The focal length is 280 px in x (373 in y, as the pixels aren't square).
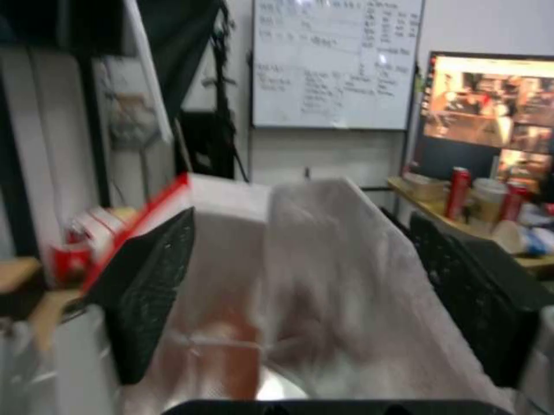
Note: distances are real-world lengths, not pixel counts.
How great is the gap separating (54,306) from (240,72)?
1.964 metres

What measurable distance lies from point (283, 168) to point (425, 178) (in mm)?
1676

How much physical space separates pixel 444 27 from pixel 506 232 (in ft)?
7.435

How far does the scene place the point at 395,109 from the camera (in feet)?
8.469

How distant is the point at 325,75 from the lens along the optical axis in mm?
2358

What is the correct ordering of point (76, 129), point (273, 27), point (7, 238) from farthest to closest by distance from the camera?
point (273, 27), point (76, 129), point (7, 238)

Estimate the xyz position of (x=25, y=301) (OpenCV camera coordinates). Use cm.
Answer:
(-52.0, 14.4, 56.5)

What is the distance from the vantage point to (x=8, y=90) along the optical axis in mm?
672

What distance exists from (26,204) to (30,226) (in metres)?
0.048

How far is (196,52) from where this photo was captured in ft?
3.725

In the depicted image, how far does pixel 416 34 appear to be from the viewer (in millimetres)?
2408

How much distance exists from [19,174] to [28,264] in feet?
0.660

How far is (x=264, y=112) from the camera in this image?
234.6 cm

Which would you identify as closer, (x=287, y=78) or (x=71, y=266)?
(x=71, y=266)

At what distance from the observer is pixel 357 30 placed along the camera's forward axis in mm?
2303

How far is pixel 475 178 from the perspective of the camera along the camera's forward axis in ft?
3.508

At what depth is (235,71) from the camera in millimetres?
2296

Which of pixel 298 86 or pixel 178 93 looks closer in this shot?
pixel 178 93

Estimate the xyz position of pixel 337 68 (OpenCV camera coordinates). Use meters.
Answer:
(0.506, -0.886, 2.362)

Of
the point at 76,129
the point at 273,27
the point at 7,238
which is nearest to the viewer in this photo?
the point at 7,238

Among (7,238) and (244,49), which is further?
(244,49)

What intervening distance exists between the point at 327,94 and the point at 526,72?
156.3cm

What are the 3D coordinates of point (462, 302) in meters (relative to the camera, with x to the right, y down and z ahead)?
(0.063, 0.024, 0.094)
